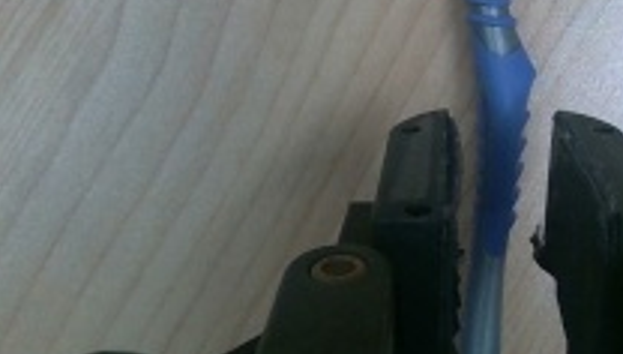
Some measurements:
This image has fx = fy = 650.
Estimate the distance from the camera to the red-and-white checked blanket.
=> Not in frame
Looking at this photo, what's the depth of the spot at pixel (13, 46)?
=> Around 5.2 in
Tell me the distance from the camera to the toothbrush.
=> Around 4.0 in
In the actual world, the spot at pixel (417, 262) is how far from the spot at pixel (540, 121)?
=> Around 2.2 in
